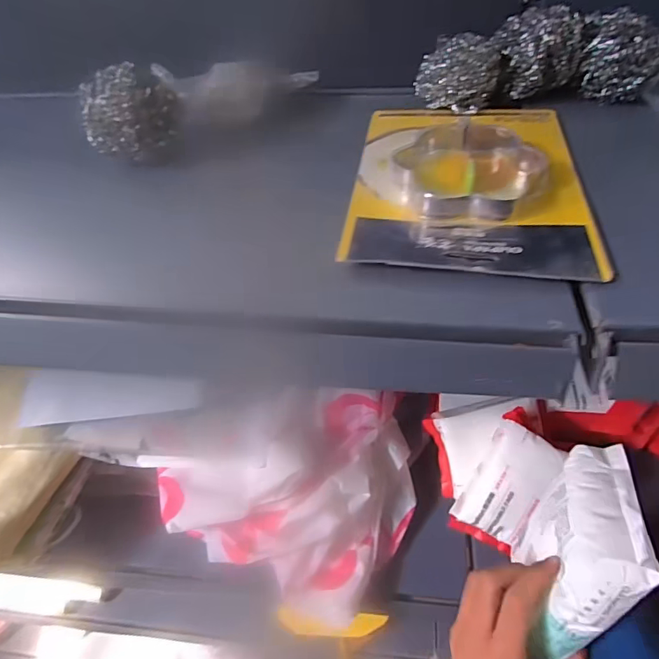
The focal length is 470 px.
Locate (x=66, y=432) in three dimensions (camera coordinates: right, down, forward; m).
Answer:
(-0.304, 0.120, 0.552)

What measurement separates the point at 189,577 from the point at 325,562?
2.347ft

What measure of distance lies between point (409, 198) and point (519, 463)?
1.092 ft

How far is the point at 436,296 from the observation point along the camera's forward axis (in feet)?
0.785

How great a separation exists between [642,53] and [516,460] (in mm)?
372

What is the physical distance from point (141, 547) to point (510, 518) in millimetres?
834

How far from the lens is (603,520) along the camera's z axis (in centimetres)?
29.1

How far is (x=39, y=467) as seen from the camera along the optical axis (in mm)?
522

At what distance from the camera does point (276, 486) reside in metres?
0.517

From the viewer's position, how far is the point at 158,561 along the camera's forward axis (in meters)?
1.017

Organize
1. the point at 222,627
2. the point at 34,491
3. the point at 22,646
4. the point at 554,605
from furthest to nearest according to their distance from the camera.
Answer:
the point at 22,646 > the point at 222,627 > the point at 34,491 > the point at 554,605

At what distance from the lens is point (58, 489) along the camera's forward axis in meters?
0.540

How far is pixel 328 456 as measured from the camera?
0.534 m

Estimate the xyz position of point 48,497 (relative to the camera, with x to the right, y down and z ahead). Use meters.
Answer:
(-0.312, 0.187, 0.527)

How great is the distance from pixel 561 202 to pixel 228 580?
3.745 ft

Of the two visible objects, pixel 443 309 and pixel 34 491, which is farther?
pixel 34 491

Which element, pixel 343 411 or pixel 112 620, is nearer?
pixel 343 411

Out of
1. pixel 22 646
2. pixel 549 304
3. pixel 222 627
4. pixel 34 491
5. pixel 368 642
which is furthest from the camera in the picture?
pixel 22 646

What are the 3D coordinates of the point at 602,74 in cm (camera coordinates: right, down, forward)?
(20.6, -19.2, 34.8)

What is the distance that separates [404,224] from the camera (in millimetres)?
275

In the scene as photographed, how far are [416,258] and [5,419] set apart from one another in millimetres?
554

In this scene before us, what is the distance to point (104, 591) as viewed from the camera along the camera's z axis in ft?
3.093

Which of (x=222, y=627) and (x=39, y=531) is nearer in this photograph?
(x=39, y=531)
